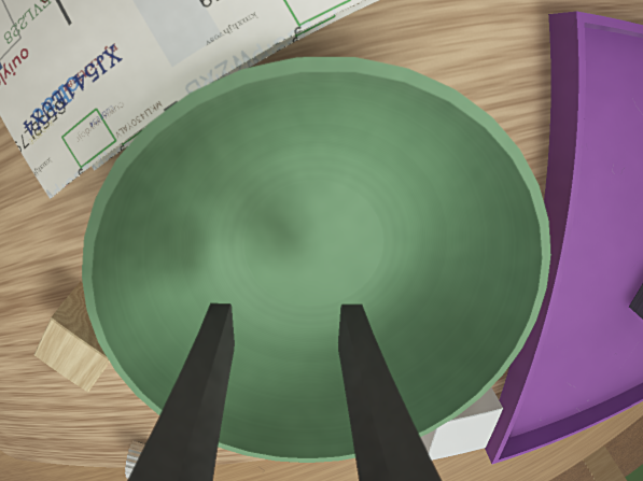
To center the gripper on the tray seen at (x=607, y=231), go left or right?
right
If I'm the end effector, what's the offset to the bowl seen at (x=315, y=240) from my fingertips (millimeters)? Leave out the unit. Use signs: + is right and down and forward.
[10, -14, 33]
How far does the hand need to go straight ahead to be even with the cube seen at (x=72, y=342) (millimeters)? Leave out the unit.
10
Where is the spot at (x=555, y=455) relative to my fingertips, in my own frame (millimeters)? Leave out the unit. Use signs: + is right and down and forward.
[213, 193, 54]
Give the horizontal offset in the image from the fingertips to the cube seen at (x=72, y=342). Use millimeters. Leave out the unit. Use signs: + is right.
-81
